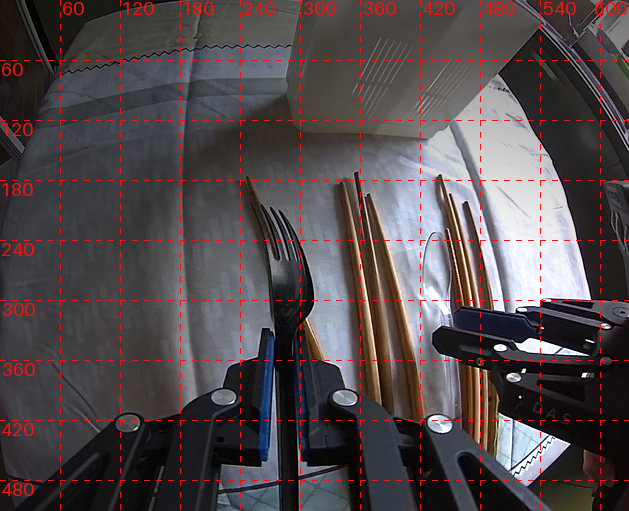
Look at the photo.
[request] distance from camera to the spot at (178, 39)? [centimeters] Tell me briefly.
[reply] That's 21.8 cm.
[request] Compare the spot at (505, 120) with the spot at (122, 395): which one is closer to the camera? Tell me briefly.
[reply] Should be the spot at (122, 395).
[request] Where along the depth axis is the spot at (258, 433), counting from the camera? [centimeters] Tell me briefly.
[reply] Approximately 6.8 cm.
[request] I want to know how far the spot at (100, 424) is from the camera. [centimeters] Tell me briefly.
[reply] The camera is 12.3 cm from the spot at (100, 424).
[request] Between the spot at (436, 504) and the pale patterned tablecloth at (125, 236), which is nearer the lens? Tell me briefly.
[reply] The spot at (436, 504), by the look of it.
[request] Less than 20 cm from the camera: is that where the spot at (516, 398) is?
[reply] Yes
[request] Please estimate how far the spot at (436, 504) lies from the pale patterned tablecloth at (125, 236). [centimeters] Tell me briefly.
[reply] Around 19.4 cm, point to point.
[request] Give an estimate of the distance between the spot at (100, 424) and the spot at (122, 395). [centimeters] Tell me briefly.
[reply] roughly 2.6 cm
